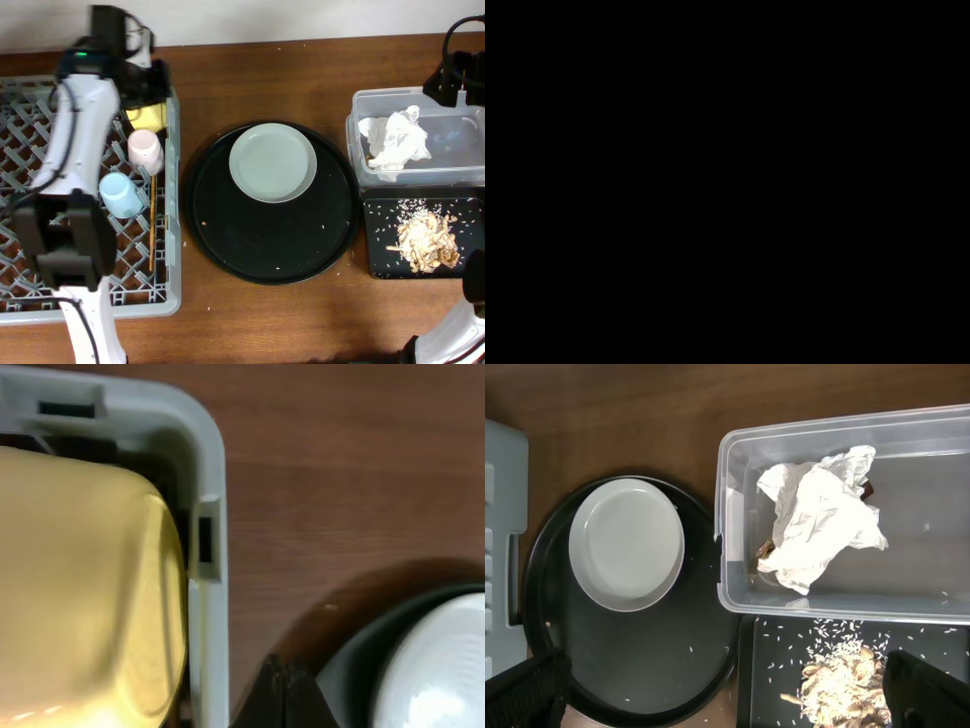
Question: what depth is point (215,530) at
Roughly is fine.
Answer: 0.14 metres.

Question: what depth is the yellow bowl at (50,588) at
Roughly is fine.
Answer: 0.13 metres.

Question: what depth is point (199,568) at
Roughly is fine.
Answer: 0.14 metres.

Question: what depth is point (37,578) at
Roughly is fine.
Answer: 0.13 metres.

